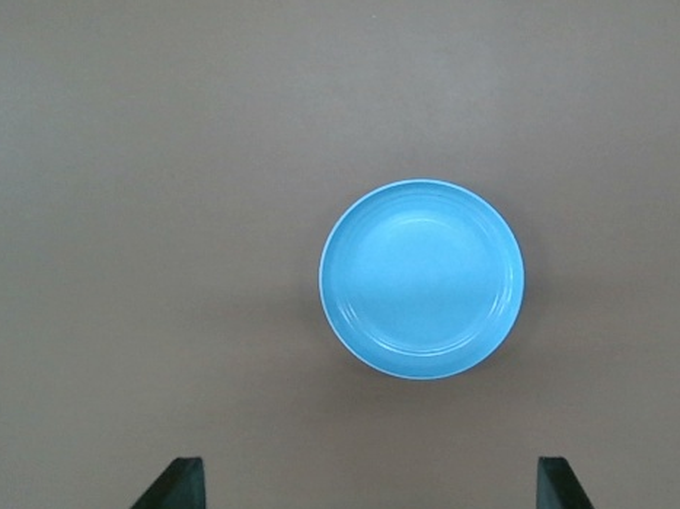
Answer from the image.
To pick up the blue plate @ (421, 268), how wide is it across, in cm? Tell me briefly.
About 19.7 cm.

